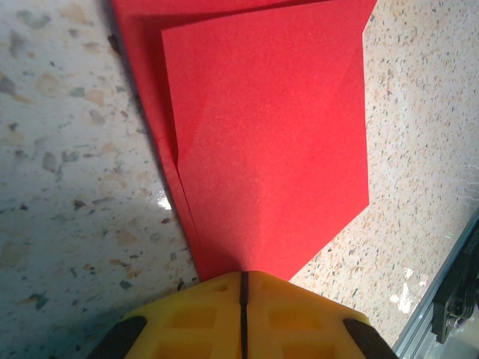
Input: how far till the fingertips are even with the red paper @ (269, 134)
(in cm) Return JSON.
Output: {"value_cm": 1.8}
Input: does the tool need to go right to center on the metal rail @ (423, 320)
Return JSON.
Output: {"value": true}
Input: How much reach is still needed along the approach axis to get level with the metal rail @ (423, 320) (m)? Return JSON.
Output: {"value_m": 0.116}
